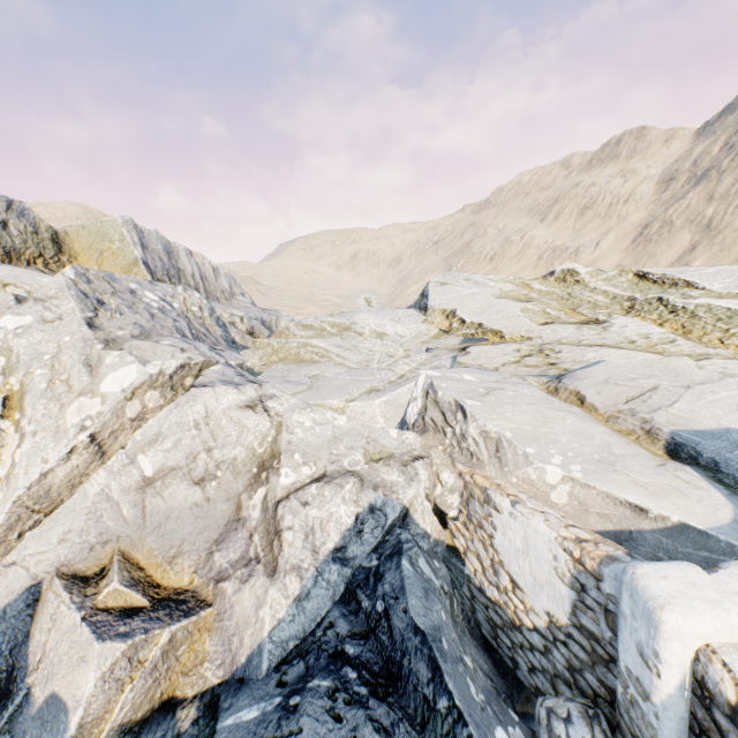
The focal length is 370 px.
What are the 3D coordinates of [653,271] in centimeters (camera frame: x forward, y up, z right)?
(1270, 335, 979)

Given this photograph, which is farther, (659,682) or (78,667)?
(78,667)

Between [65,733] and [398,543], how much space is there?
14.6ft

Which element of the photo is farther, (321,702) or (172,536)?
(172,536)

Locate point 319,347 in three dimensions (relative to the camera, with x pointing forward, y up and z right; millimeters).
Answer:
(14344, 829, -1905)

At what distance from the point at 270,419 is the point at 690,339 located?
1092 centimetres

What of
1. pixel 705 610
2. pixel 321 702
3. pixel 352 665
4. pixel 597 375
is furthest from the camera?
pixel 597 375

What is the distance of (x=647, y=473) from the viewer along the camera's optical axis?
5.67 metres

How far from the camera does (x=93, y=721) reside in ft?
14.6

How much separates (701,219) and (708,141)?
97.5ft

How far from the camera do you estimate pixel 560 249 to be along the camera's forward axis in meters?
60.7

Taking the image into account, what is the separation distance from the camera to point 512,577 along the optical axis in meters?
5.47

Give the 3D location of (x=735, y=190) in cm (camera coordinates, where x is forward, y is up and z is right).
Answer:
(4422, 2135, 4387)

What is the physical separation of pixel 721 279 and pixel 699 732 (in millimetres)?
12917

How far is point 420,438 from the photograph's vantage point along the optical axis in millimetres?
7027

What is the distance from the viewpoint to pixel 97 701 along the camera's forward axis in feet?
14.6

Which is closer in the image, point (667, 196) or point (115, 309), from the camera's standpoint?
point (115, 309)

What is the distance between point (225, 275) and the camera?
2802 centimetres

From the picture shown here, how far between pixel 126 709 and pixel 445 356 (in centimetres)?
1025

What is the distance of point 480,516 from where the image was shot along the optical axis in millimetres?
6023

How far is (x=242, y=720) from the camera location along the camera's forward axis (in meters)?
4.08

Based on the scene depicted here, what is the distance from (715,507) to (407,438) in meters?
4.50

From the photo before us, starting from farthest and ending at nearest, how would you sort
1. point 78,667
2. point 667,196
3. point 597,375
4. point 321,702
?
point 667,196 → point 597,375 → point 78,667 → point 321,702
